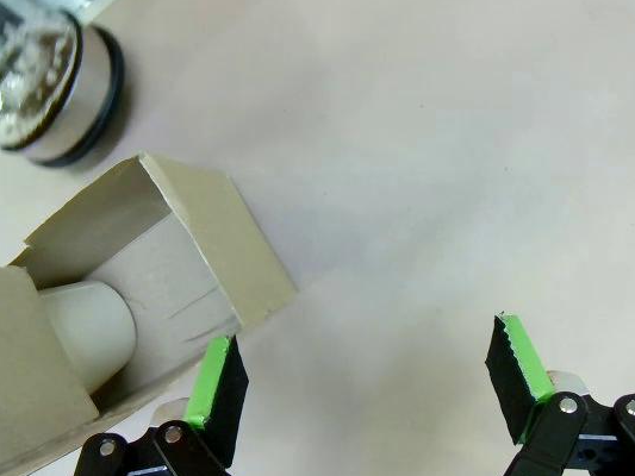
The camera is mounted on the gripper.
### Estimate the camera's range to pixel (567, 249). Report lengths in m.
approx. 0.214 m

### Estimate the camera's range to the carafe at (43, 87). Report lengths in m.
approx. 0.195 m

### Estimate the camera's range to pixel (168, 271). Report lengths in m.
approx. 0.257 m

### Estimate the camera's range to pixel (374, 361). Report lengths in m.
approx. 0.233 m

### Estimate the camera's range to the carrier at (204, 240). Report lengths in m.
approx. 0.168 m

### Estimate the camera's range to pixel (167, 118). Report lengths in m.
approx. 0.262 m

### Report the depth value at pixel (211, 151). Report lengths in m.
approx. 0.255 m

